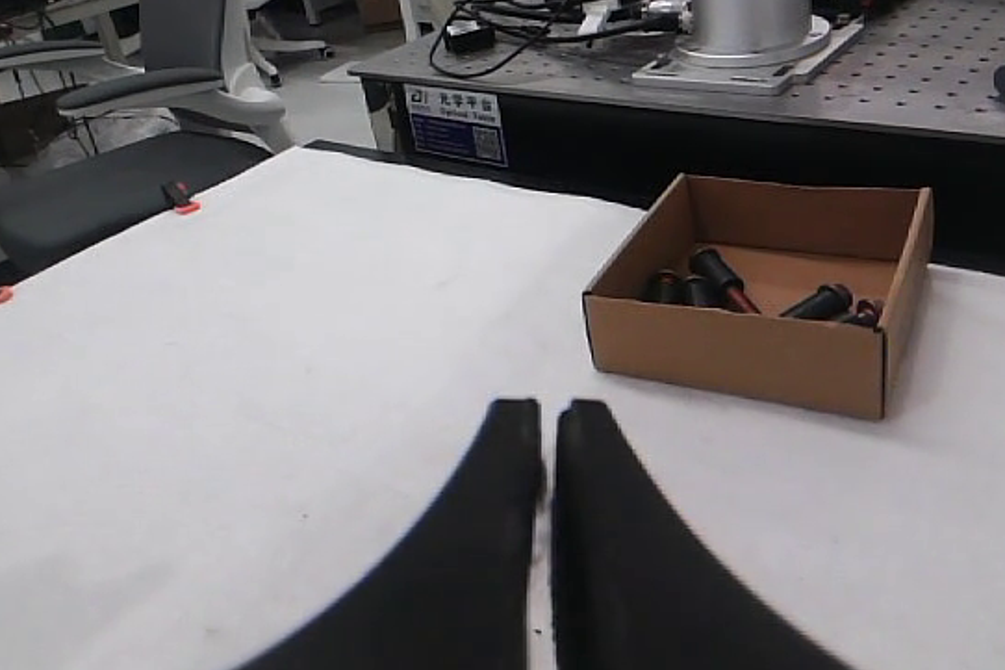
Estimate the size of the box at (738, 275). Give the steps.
True size ≈ 15.8 cm
Endpoints: (618, 254), (916, 308)
Size in pixels = √((916 - 618)² + (308 - 254)²) = 303 px
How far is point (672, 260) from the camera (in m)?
0.569
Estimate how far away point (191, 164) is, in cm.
180.5
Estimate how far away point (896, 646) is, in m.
0.324
